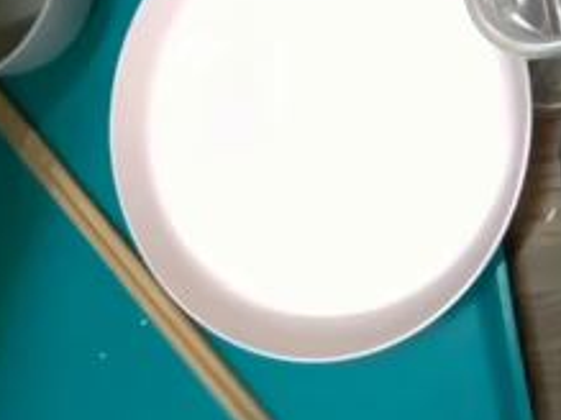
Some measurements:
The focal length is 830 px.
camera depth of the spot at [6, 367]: 0.434 m
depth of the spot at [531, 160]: 0.318 m
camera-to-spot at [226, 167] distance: 0.370 m
